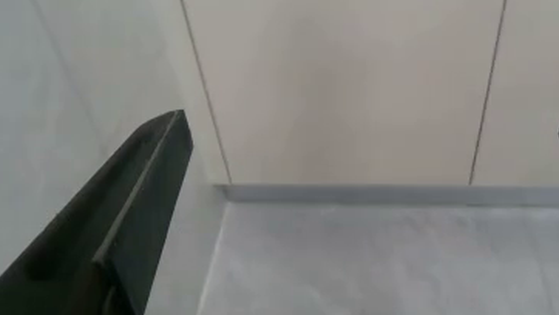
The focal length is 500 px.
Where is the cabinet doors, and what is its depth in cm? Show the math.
Position in the image: (343, 2)
Opposite edges: (189, 23), (498, 23)
Size in the image = 498 - 189 = 309 px
Physical size ≈ 37.9 cm
Distance = focal length * physical size / size in the image = 500 * 37.9 / 309 = 61.3 cm
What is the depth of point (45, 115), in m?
0.438
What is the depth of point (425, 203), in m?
0.917
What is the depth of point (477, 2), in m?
0.586
